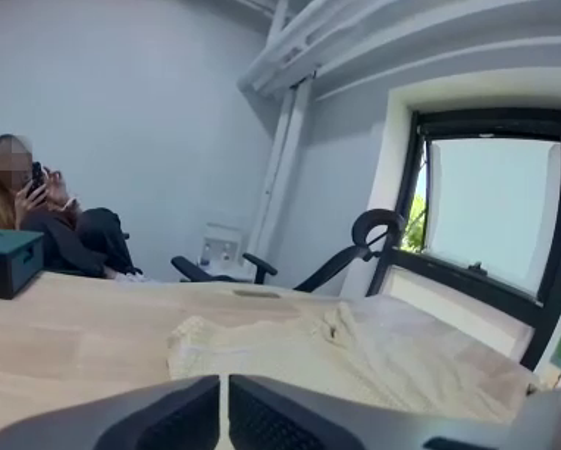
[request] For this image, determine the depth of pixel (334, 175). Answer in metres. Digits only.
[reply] 1.468
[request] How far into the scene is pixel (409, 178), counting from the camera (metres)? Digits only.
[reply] 1.301
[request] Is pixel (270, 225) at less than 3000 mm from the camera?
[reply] yes
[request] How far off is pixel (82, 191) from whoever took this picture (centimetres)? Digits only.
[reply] 120.6
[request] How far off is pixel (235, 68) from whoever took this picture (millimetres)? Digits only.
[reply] 1777
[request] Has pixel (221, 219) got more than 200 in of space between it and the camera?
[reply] no
